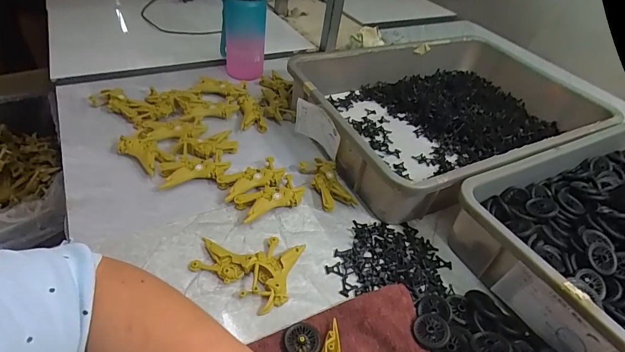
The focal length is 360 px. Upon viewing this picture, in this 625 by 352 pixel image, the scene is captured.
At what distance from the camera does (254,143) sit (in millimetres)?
628

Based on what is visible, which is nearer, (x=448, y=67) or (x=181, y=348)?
(x=181, y=348)

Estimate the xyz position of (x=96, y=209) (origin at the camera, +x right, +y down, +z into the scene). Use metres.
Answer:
(-0.288, 0.044, 0.473)

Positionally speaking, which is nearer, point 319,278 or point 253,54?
point 319,278

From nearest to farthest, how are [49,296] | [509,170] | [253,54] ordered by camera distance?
[49,296]
[509,170]
[253,54]

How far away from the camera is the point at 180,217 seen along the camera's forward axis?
49.3cm

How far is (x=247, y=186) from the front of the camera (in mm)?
539

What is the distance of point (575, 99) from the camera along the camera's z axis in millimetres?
746

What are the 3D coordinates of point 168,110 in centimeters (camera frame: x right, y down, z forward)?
(-26.4, -12.0, 65.4)

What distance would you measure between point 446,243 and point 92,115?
63.3 cm

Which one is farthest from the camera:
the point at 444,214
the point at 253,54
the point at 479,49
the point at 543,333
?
the point at 479,49

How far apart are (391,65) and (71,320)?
710mm

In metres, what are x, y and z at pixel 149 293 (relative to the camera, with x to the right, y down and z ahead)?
(-0.140, 0.101, 0.308)

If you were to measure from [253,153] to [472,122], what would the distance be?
43.1 cm

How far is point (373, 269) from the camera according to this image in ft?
1.546

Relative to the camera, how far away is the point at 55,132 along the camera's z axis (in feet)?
2.753

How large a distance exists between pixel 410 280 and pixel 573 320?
0.163 meters

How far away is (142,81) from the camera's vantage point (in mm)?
789

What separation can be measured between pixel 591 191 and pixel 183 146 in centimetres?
61.5

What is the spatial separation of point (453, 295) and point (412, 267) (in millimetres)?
56

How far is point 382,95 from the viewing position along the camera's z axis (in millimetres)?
776

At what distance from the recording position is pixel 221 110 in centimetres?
65.9

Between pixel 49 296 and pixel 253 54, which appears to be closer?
pixel 49 296
